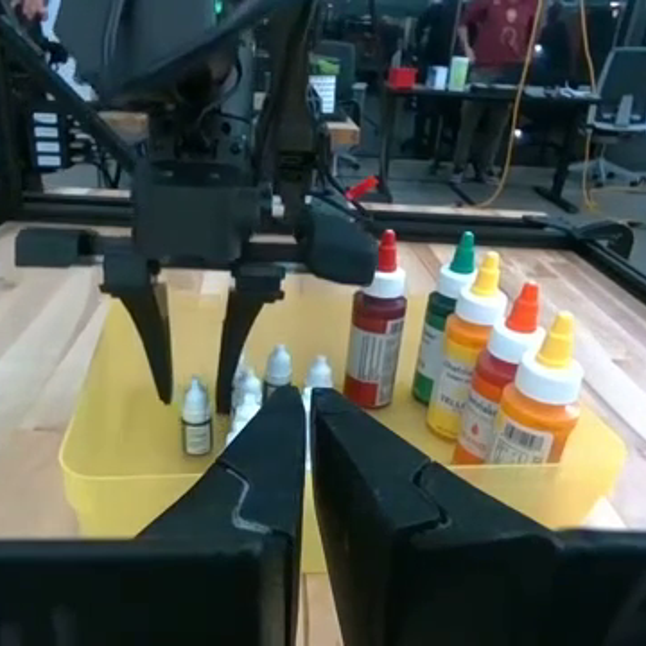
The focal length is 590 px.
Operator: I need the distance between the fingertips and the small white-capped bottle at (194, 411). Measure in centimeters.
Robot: It's 23.6cm.
